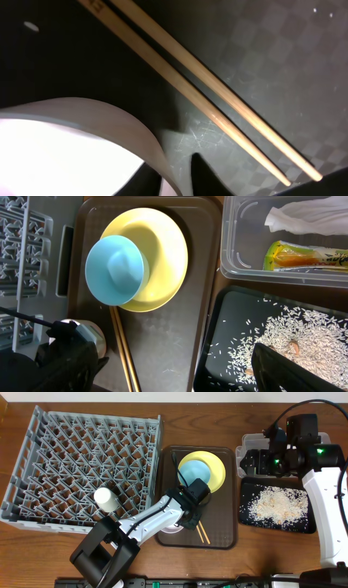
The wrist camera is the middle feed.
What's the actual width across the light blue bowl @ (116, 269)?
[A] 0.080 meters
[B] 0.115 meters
B
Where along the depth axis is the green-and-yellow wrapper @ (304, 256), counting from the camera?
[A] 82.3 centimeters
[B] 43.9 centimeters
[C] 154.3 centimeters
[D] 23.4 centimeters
D
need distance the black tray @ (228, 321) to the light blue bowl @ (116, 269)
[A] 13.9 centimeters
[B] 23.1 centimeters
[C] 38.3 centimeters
B
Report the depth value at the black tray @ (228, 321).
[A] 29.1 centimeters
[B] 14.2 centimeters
A
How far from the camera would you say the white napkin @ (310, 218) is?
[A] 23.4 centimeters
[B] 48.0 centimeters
A
